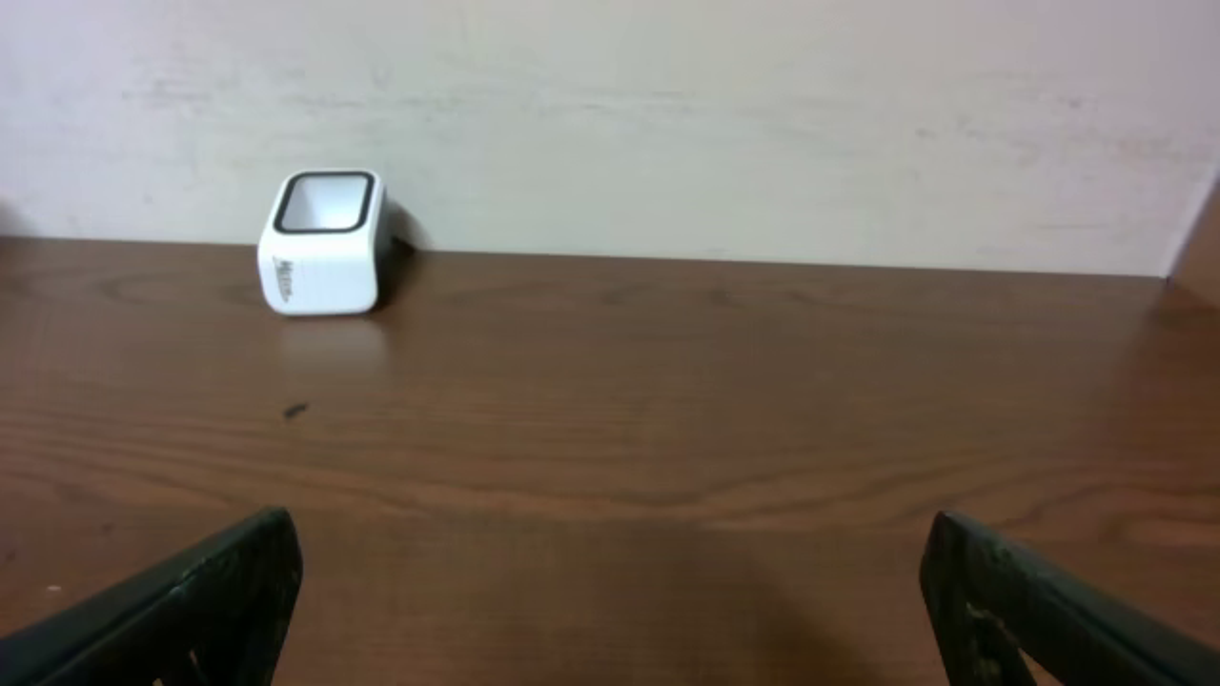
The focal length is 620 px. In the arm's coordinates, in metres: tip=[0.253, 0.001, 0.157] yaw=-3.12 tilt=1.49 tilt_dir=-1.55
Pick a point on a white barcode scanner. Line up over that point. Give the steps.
White barcode scanner: at (325, 244)
Spot straight below the gripper: below the picture
Error right in the picture ≈ -0.219 m
Error up in the picture ≈ 0.380 m
Picture right, in the arm's axes = (cos(yaw), sin(yaw)) = (cos(-3.12), sin(-3.12)) = (-1.000, -0.022)
Picture up, in the arm's axes = (-sin(yaw), cos(yaw)) = (0.022, -1.000)
Move = error right × picture right + error up × picture up = -0.219 × (-1.000, -0.022) + 0.380 × (0.022, -1.000) = (0.227, -0.375) m
New position = tip + move = (0.253, 0.001) + (0.227, -0.375) = (0.480, -0.374) m
Distance to move = √(0.227² + (-0.375)²) = 0.438 m
Lined up before moving (within 0.02 m)? 0.438 ≥ 0.02, so no
